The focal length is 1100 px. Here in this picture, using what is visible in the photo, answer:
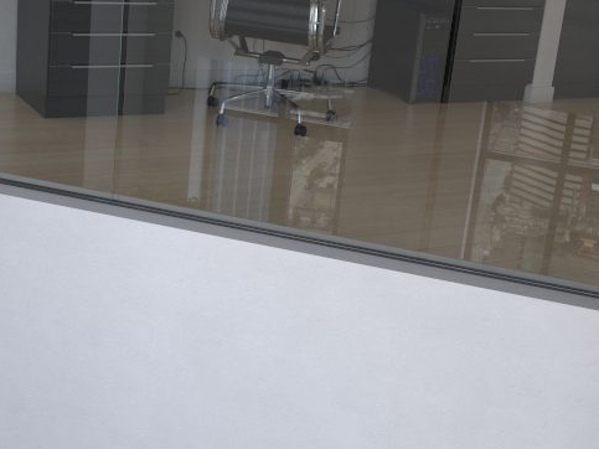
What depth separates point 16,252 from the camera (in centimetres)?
361

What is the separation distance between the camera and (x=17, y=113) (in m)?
3.57

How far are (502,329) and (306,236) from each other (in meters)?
0.66

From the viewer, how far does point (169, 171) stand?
3489mm

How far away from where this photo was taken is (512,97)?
10.3 feet

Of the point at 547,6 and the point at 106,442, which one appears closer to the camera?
the point at 547,6

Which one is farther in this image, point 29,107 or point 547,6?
point 29,107

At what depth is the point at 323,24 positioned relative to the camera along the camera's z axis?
10.5ft

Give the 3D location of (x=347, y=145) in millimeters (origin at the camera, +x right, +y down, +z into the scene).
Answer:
(145, -237, 3304)

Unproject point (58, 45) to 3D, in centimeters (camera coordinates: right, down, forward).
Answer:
(-77, -57, 346)

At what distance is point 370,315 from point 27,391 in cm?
125

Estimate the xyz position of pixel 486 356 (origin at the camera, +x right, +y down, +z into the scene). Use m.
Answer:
(0.55, 0.39, 3.28)

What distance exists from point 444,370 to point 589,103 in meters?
0.89

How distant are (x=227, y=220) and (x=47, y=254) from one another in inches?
24.1

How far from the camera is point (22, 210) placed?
3.56m

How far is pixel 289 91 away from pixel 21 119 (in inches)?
36.4

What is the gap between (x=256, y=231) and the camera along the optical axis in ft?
11.4

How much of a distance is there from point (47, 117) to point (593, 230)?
174cm

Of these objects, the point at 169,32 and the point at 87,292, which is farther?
the point at 87,292

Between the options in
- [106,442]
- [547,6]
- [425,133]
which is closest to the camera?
[547,6]

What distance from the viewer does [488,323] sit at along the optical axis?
325 centimetres

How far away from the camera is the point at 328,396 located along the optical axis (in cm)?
346

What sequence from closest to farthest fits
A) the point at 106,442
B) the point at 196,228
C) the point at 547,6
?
the point at 547,6
the point at 196,228
the point at 106,442
